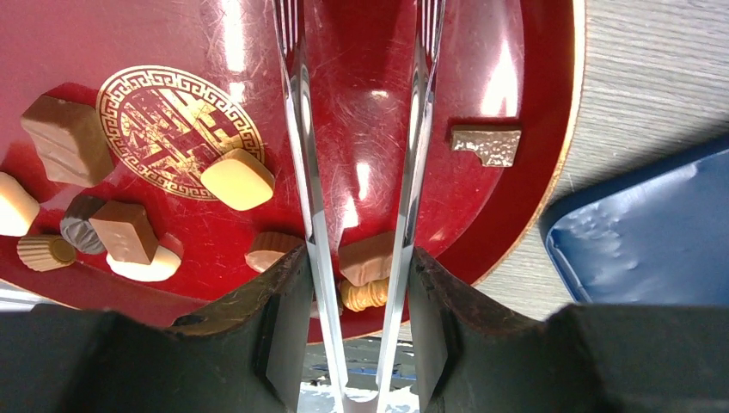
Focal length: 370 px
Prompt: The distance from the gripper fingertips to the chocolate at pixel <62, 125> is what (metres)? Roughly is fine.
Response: 0.13 metres

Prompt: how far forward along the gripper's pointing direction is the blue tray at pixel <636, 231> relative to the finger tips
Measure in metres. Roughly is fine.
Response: 0.03 metres

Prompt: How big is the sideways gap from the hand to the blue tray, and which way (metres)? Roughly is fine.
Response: Right 0.14 metres

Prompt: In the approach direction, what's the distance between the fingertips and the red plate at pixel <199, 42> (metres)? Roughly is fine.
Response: 0.05 metres

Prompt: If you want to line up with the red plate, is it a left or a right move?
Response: Left

